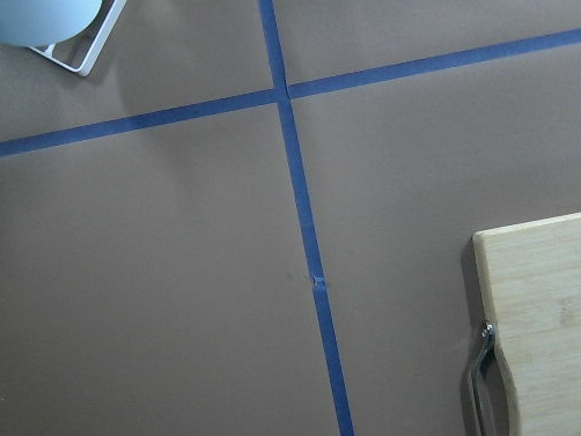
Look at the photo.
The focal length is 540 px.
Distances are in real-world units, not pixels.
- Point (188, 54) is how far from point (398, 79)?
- About 148 millimeters apart.
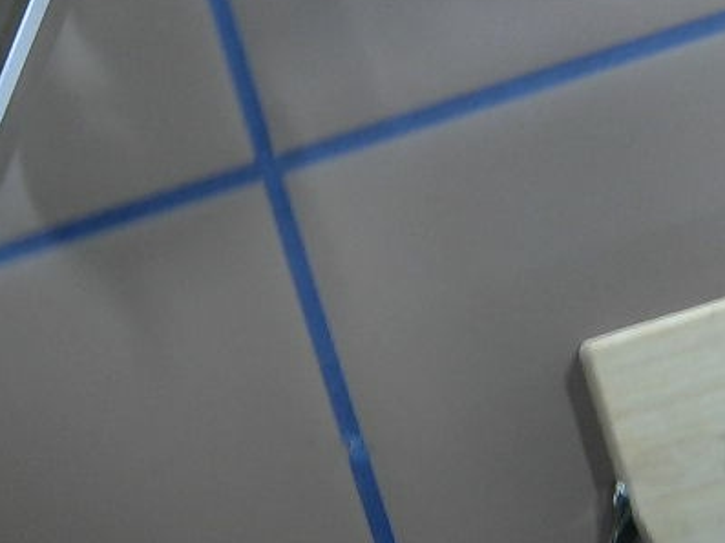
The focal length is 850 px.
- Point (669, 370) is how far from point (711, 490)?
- About 56 millimeters apart.
